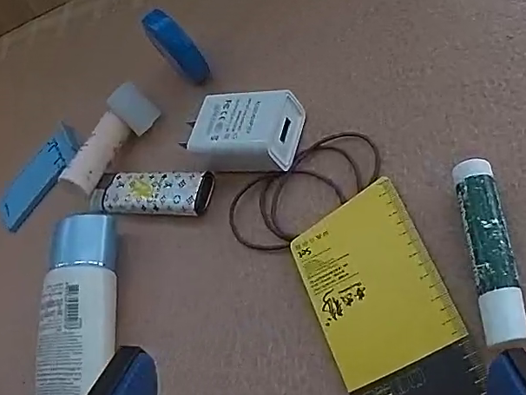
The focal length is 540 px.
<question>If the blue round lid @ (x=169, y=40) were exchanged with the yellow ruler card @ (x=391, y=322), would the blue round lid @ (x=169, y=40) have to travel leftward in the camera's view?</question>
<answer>No.</answer>
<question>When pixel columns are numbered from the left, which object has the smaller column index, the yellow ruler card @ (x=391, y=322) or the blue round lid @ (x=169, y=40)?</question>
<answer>The blue round lid.</answer>
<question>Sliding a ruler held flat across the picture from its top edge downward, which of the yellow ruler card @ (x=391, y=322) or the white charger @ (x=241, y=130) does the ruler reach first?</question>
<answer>The white charger.</answer>
